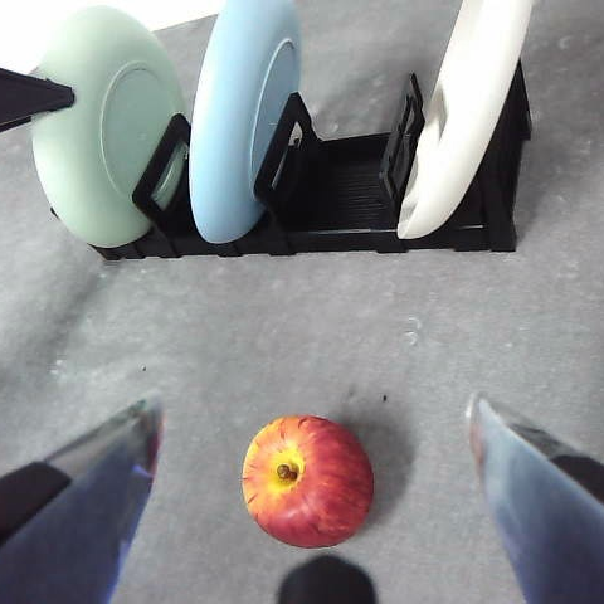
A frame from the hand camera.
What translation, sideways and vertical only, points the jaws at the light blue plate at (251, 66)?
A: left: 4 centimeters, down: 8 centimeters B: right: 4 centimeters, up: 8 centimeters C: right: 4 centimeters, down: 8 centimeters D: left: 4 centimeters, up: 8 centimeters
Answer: D
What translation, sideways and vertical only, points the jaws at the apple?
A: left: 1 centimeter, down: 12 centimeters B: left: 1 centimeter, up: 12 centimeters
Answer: A
